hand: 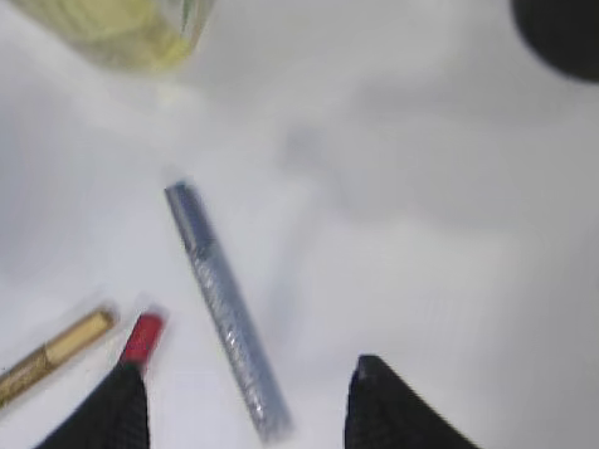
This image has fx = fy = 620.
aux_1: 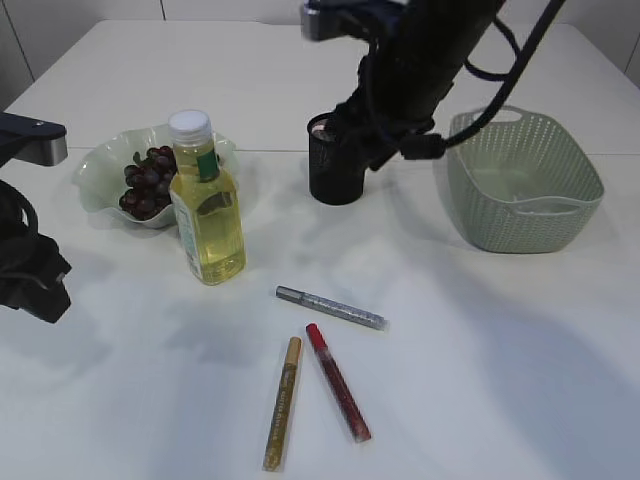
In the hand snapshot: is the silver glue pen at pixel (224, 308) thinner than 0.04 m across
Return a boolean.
true

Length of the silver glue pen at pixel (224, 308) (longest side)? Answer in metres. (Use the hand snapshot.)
0.130 m

